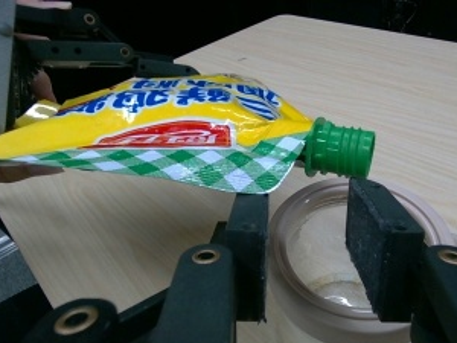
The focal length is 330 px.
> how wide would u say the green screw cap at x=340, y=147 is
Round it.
2 centimeters
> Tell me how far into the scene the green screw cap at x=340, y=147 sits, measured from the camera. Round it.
10 centimeters
